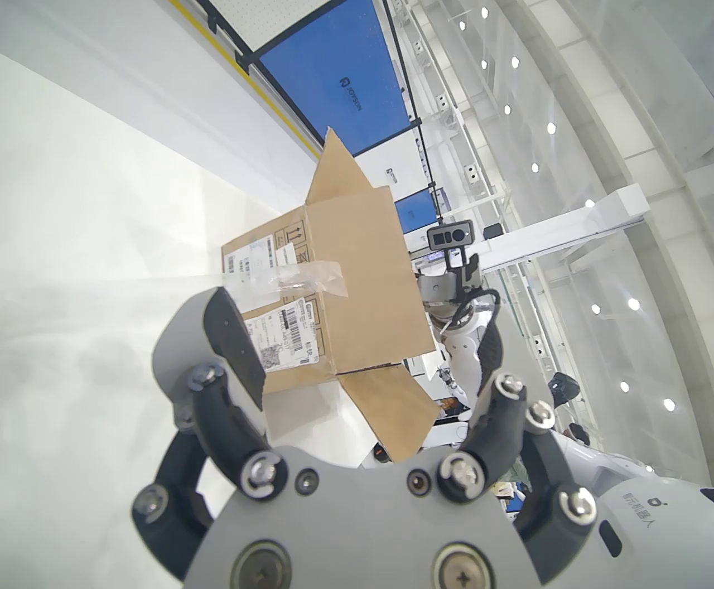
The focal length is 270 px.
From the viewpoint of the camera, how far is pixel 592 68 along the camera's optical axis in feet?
12.409

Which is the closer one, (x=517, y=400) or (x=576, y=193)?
(x=517, y=400)

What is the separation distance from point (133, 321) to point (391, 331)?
0.283 m

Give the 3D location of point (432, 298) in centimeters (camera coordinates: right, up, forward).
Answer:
(9.0, -0.6, 35.4)

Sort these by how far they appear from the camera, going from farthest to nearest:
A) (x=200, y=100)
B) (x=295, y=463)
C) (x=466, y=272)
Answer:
1. (x=200, y=100)
2. (x=466, y=272)
3. (x=295, y=463)

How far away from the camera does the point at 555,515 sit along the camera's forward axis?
0.185 feet

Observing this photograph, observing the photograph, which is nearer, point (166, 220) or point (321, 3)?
point (166, 220)

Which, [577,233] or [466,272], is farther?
[577,233]

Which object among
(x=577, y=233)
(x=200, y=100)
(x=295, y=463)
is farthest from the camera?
(x=577, y=233)

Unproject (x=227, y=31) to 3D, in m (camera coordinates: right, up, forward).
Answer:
(-0.954, 1.816, 1.705)

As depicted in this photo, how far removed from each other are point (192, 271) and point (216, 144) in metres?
1.471

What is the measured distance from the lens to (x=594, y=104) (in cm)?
374.7

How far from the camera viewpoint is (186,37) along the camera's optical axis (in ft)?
4.619

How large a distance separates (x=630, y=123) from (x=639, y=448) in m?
5.602

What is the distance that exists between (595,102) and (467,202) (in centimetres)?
258.8

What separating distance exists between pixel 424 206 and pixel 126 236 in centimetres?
455.0

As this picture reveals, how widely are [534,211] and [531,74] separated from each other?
8.762 ft

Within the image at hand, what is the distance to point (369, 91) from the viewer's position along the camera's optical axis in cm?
237.5

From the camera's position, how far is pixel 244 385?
9.0cm

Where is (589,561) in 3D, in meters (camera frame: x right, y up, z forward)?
(0.316, -0.378, 0.323)

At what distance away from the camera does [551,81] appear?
14.824 ft

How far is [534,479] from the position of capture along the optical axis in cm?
7.1

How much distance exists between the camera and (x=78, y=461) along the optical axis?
200 mm
